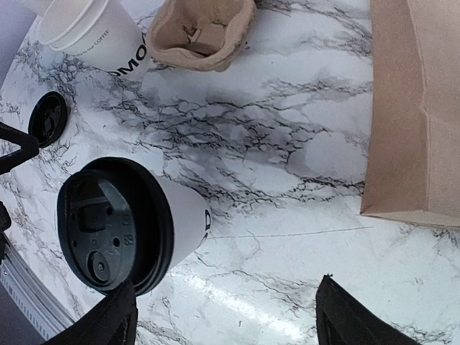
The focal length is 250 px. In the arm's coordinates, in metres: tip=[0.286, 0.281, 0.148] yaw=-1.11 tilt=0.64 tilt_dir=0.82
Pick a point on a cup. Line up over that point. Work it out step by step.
Cup: at (130, 223)
Going straight down, the gripper lands at: (262, 244)
Offset right in the picture ≈ -0.052 m
Offset up in the picture ≈ 0.029 m
Picture right, in the arm's axes = (cos(yaw), sin(yaw)) = (cos(-1.11), sin(-1.11)) = (0.445, -0.896)
Picture up, in the arm's axes = (-sin(yaw), cos(yaw)) = (0.896, 0.445)
Move = offset right * picture right + offset up * picture up = -0.052 * (0.445, -0.896) + 0.029 * (0.896, 0.445) = (0.003, 0.059) m
Target = tip + move = (0.286, 0.281) + (0.003, 0.059) = (0.289, 0.340) m
Length of the move = sqrt(0.003^2 + 0.059^2) = 0.059 m
Lined up already (within 0.02 m)? 0.059 >= 0.02, so no
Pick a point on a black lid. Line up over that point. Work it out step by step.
Black lid: at (48, 118)
Going straight down, the gripper lands at: (262, 244)
Offset right in the picture ≈ -0.320 m
Offset up in the picture ≈ 0.167 m
Picture right, in the arm's axes = (cos(yaw), sin(yaw)) = (cos(-1.11), sin(-1.11)) = (0.445, -0.896)
Picture up, in the arm's axes = (-sin(yaw), cos(yaw)) = (0.896, 0.445)
Move = offset right * picture right + offset up * picture up = -0.320 * (0.445, -0.896) + 0.167 * (0.896, 0.445) = (0.007, 0.361) m
Target = tip + move = (0.286, 0.281) + (0.007, 0.361) = (0.293, 0.642) m
Length of the move = sqrt(0.007^2 + 0.361^2) = 0.361 m
Lined up already (within 0.02 m)? 0.361 >= 0.02, so no
